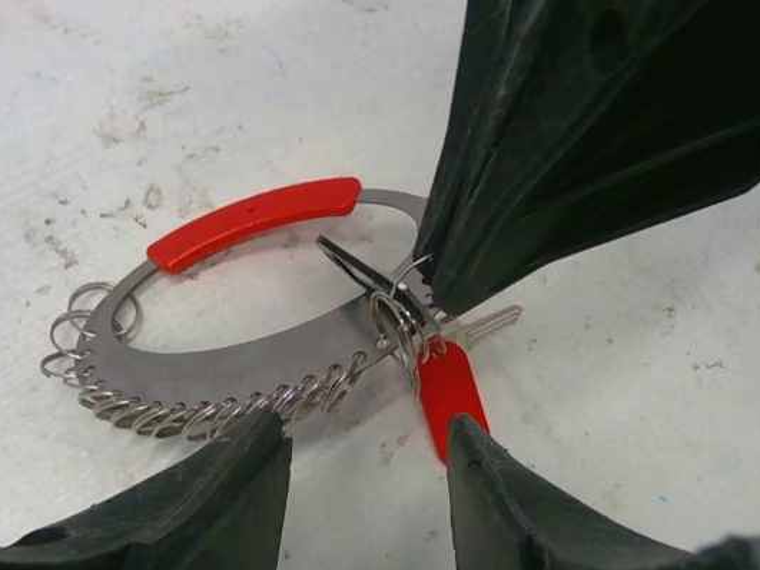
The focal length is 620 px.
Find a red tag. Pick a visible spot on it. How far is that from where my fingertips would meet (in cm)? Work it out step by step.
Where the fingertips would meet: pixel (363, 422), depth ~ 14.9 cm
Red tag: pixel (448, 383), depth ~ 22.9 cm
Ahead = object depth - fingertip depth = 22.9 - 14.9 = 8.0 cm
Right of the fingertips ~ 2.9 cm
Down from the fingertips ~ -0.5 cm
Total distance = sqrt(ahead**2 + right**2 + down**2) = sqrt(8.0**2 + 2.9**2 + (-0.5)**2) = 8.5 cm
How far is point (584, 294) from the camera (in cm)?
25.8
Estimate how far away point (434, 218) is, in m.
0.147
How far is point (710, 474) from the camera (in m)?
0.244
